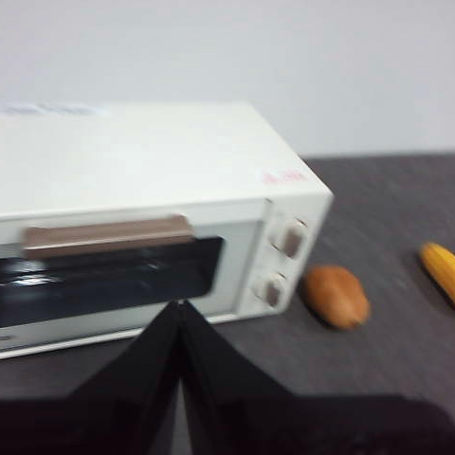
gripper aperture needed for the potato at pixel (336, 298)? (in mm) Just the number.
89
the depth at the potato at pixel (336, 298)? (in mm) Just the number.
513
